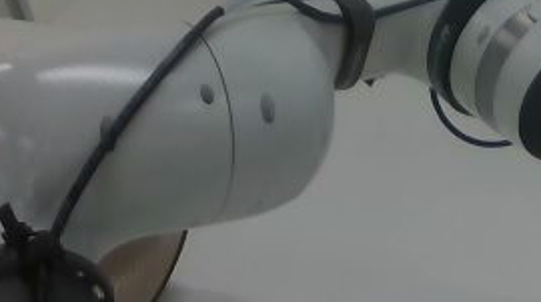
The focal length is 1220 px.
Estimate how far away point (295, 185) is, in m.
0.631
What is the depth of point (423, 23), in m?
0.802
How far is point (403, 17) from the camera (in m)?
0.794
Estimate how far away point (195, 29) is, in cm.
60.8
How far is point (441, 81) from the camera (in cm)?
80.5
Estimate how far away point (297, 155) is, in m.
0.619
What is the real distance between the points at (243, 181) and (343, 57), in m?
0.183
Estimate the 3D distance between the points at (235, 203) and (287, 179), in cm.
3.0
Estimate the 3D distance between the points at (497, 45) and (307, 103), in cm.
17.8
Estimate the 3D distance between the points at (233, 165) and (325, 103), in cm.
6.6
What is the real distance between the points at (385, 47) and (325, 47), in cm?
5.8
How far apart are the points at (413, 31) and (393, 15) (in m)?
0.023
